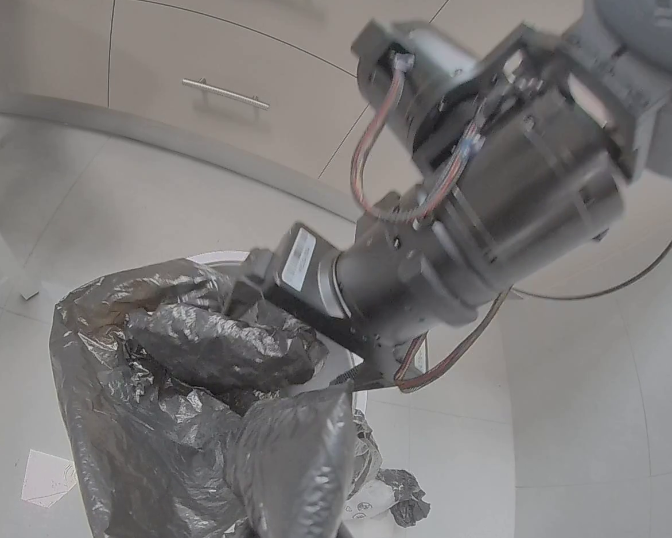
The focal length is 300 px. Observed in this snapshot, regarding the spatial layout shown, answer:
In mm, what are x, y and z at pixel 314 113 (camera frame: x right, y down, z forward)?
(-32, -284, 529)

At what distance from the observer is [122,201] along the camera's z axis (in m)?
0.488

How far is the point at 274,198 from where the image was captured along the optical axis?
687 millimetres

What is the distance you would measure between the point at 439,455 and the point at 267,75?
0.830 metres

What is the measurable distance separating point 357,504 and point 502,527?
554 millimetres

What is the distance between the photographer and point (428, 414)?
622mm

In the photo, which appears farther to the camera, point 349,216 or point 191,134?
point 349,216

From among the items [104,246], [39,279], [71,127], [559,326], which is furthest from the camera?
[559,326]

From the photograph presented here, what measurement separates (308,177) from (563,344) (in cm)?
83.5

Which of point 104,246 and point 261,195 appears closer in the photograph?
point 104,246

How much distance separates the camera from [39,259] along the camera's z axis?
0.353m

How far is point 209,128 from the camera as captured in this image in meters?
0.543

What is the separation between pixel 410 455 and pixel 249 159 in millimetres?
717

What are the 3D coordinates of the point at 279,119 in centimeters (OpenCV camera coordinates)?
(-9.7, -28.2, 53.5)

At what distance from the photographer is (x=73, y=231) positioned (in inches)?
16.13

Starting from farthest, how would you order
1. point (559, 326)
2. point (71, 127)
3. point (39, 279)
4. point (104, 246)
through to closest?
point (559, 326)
point (71, 127)
point (104, 246)
point (39, 279)

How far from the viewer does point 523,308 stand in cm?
91.6

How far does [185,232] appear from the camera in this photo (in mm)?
525

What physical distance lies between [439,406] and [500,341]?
1.391ft

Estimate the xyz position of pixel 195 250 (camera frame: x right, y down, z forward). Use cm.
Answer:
(-25.6, -4.1, 51.8)

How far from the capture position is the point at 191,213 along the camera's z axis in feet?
1.814

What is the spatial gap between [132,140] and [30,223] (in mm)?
298

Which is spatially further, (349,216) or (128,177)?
(349,216)
